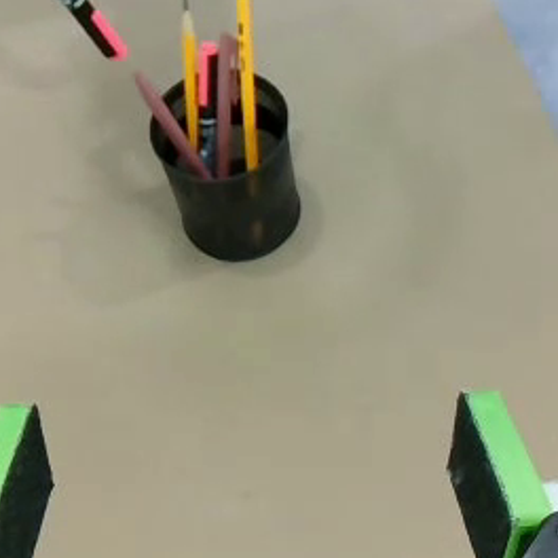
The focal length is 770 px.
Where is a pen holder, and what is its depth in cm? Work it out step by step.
Location: (239, 216)
Edge pixels: (176, 198), (290, 154)
Size in the image = √((290 - 176)² + (198 - 154)²) = 122 px
Physical size ≈ 7.5 cm
Depth = focal length × physical size / size in the image = 770 × 7.5 / 122 = 47.3 cm
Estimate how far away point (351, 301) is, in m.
0.479
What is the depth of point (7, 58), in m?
0.640
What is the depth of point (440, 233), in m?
0.495
